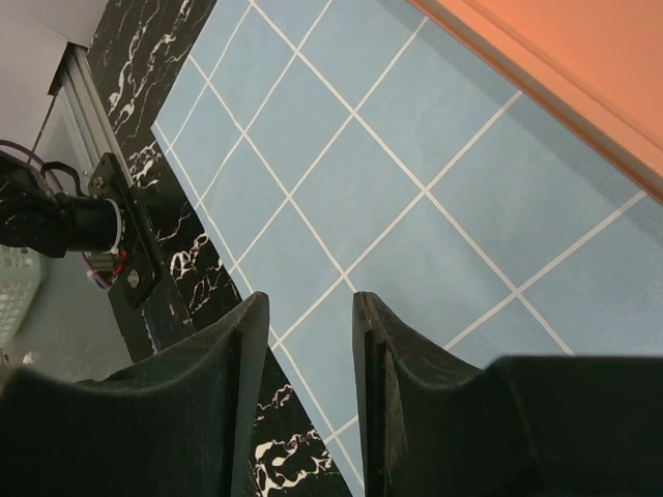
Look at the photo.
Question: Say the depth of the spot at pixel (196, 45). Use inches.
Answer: 16.0 inches.

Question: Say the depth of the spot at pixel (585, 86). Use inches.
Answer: 7.6 inches.

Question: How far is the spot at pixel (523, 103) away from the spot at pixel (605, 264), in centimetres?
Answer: 9.6 centimetres.

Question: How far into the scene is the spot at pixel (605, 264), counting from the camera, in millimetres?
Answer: 198 millimetres.

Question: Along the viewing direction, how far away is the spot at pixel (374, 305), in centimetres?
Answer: 12.3 centimetres.

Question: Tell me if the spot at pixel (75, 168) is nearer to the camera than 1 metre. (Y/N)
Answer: Y.

